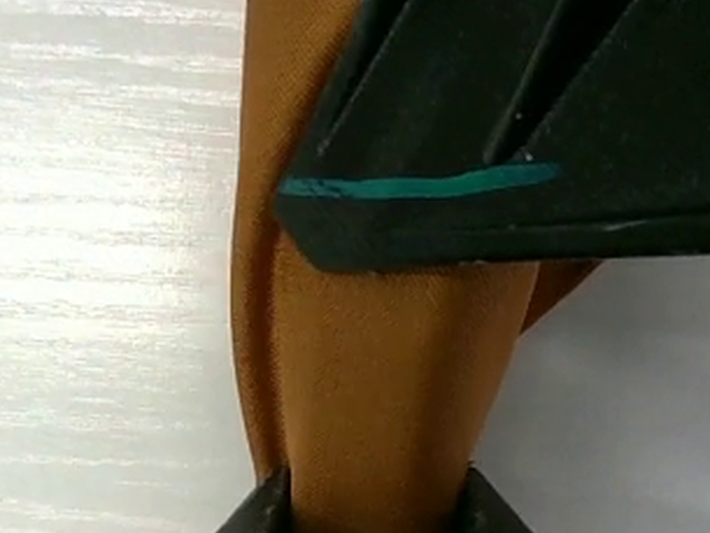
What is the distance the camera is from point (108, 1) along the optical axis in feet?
0.452

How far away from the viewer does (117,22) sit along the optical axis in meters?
0.138

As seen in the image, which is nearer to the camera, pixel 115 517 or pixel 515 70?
pixel 515 70

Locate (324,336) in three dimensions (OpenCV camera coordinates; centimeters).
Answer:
(-0.4, 0.9, 12.1)

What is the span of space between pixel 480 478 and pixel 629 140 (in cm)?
7.2

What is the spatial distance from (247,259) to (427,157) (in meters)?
0.037

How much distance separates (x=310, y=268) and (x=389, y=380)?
1.8 cm

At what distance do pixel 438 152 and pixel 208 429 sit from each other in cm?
7.1

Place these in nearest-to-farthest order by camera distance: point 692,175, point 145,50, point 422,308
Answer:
point 692,175 → point 422,308 → point 145,50

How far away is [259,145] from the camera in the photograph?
12.2 centimetres

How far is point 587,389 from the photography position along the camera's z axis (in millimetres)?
149

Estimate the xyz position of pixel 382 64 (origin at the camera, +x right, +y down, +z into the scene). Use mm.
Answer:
(3, -22, 105)

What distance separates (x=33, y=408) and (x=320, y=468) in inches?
2.14

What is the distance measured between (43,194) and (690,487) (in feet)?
0.384

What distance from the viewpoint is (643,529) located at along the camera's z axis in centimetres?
15.4

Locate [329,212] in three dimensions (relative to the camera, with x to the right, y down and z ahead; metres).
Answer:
(-0.003, -0.006, 0.113)

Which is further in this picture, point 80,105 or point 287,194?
point 80,105

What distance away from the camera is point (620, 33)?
82 millimetres

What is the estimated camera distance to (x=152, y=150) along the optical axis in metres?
0.142

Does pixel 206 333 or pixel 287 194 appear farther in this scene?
pixel 206 333

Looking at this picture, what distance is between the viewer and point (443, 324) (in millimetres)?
116

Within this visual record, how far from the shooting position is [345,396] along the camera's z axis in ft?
0.394

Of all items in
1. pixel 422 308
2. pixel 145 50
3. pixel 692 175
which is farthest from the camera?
pixel 145 50
